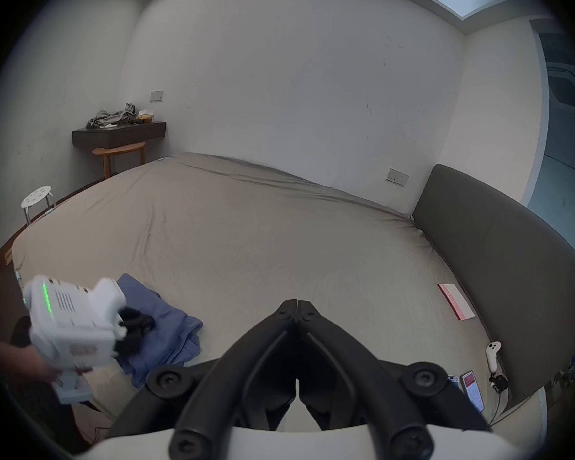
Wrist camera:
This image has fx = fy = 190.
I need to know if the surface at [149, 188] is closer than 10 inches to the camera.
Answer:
no
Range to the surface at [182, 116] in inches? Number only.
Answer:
48.0
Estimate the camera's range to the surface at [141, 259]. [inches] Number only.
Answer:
16.1
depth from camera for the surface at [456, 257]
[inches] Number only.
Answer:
28.1
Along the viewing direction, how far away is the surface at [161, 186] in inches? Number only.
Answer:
30.3
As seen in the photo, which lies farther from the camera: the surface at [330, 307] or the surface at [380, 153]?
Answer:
surface at [380, 153]
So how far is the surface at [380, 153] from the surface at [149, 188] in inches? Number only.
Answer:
56.8
